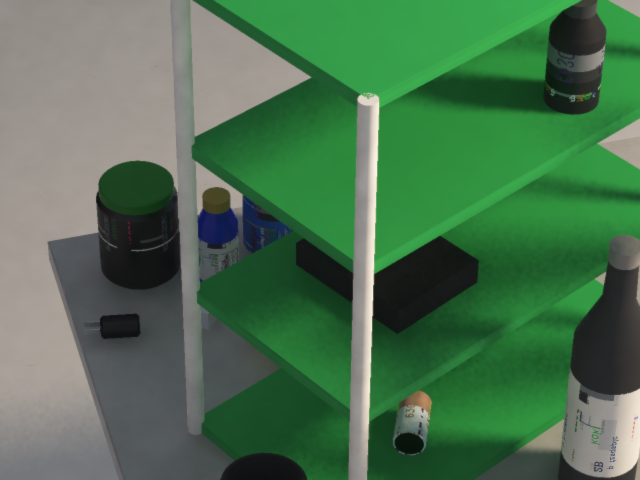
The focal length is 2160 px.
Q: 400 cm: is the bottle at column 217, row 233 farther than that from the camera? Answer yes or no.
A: no
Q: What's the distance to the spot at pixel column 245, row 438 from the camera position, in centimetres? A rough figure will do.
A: 217 cm
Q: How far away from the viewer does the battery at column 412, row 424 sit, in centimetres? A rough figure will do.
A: 214 cm
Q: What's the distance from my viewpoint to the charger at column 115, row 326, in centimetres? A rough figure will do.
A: 230 cm
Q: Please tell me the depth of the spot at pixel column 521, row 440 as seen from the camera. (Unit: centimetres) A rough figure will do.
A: 218 cm
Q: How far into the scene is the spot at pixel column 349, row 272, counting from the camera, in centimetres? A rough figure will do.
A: 206 cm
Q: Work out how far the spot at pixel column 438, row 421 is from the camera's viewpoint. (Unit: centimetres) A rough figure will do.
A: 220 cm
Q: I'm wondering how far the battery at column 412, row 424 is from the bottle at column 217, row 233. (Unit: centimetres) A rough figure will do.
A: 32 cm
